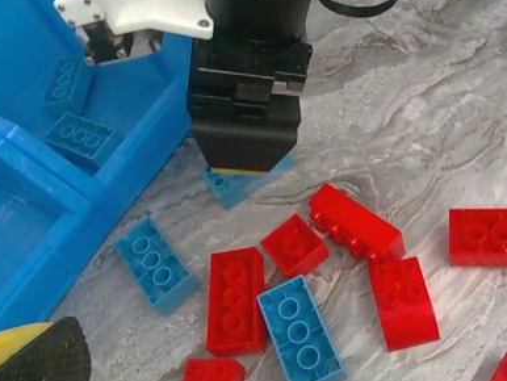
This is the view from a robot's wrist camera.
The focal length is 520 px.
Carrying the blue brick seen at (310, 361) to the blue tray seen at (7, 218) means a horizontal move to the left in the frame.
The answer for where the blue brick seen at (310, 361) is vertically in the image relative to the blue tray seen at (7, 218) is down.
